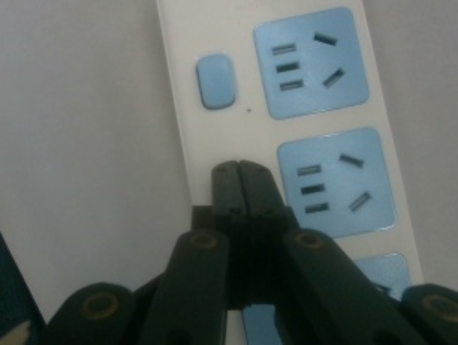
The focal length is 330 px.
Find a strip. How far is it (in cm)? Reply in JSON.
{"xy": [192, 135], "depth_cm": 11.2}
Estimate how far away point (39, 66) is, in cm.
14.6
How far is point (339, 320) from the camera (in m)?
0.049
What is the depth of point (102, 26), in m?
0.145
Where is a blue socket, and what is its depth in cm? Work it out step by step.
Location: (331, 179)
Opposite edges: (327, 136), (347, 236)
Size in pixels = √((347 - 327)² + (236 - 136)²) = 102 px
Real size ≈ 3.3 cm
Distance = focal length × real size / size in pixels = 330 × 3.3 / 102 = 10.7 cm
